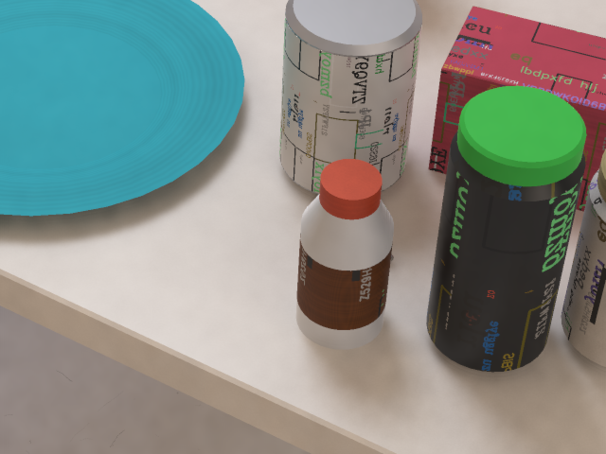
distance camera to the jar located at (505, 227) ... 739 millimeters
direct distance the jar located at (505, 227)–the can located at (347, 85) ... 147 millimeters
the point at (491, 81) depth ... 869 millimeters
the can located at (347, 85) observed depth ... 844 millimeters
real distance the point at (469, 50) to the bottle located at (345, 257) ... 174 millimeters
